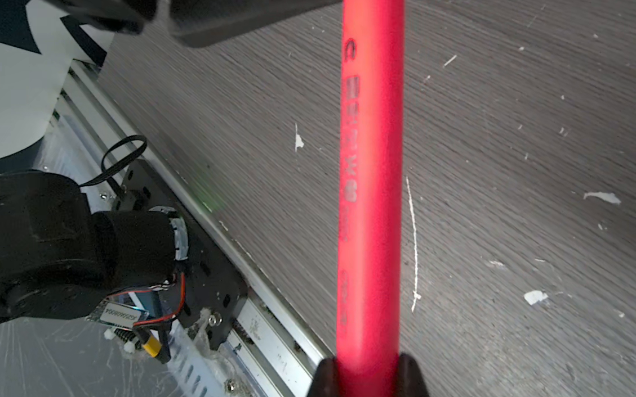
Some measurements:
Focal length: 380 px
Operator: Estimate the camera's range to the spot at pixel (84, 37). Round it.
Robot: Estimated at 0.52 metres.
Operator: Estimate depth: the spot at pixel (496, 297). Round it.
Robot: 0.21 metres from the camera.
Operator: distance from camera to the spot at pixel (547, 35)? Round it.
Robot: It's about 0.19 metres away.
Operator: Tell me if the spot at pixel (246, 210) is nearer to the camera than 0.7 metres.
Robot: Yes
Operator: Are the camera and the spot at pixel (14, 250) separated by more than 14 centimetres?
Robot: Yes
